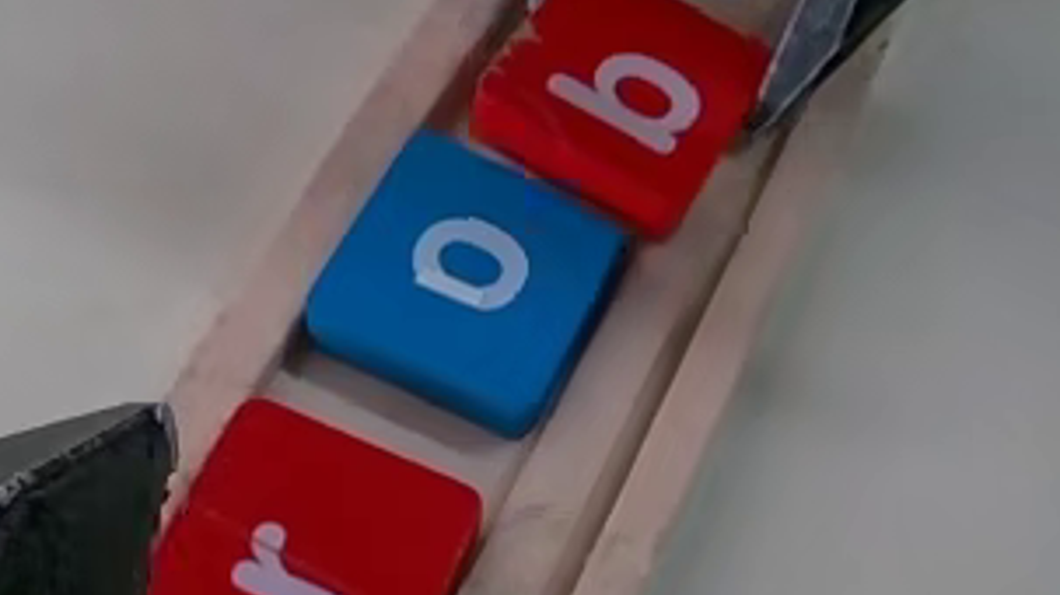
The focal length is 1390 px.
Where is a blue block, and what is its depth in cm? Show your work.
Location: (467, 285)
Edge pixels: (352, 229), (587, 339)
Apparent span = sqrt((587 - 352)^2 + (339 - 229)^2) = 259 px
Physical span ≈ 3.2 cm
Depth = focal length * physical span / apparent span = 1390 * 3.2 / 259 = 17.2 cm
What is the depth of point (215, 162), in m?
0.181
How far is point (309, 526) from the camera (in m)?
0.150
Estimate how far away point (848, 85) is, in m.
0.192
